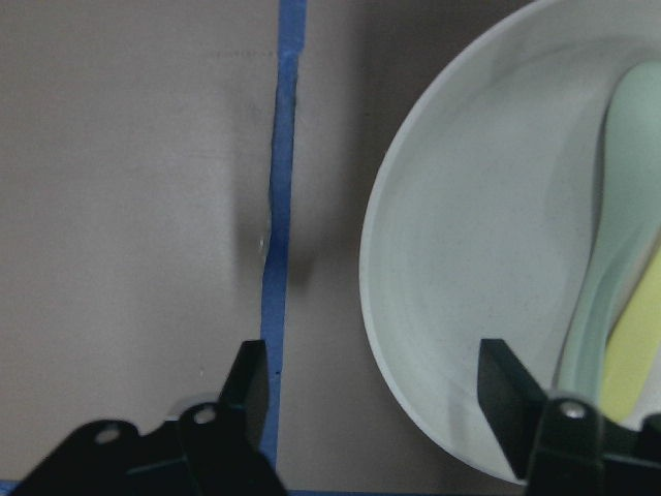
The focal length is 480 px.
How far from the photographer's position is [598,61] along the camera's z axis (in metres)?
0.193

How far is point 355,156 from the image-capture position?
198 millimetres

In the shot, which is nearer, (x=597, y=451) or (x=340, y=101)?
(x=597, y=451)

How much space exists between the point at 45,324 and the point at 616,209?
0.248m

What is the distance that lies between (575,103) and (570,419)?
14.2cm

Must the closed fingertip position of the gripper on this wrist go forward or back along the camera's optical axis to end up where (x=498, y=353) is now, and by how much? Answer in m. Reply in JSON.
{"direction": "back", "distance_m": 0.021}

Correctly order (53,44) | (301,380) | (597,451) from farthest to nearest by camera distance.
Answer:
(301,380), (53,44), (597,451)

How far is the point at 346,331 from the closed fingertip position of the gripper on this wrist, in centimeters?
6.0

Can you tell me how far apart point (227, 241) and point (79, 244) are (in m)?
0.062

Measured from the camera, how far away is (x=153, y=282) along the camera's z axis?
0.207 meters

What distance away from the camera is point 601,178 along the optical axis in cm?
20.6

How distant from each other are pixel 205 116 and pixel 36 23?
0.226 ft

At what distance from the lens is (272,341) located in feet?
0.714

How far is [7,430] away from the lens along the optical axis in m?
0.222

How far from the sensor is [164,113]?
19.0 cm

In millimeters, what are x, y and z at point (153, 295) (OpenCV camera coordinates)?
(-80, 21, 209)

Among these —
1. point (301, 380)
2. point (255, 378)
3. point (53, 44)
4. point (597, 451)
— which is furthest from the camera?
point (301, 380)

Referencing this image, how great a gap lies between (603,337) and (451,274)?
7.3 cm

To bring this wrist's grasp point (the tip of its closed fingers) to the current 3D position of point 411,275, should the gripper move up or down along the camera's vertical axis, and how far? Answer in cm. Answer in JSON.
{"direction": "up", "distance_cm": 2.6}

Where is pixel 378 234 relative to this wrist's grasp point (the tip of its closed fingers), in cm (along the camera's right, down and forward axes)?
(0.4, -4.3, 2.9)

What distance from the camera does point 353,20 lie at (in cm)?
18.5

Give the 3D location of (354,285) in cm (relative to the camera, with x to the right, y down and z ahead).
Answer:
(0.7, 1.7, 21.3)

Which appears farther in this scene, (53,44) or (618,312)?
(618,312)

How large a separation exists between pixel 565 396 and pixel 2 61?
0.891 feet

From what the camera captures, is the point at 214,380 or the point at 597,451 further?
the point at 214,380

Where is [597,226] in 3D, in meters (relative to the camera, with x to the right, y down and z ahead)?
(0.113, -0.009, 0.211)

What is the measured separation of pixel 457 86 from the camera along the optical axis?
184 mm
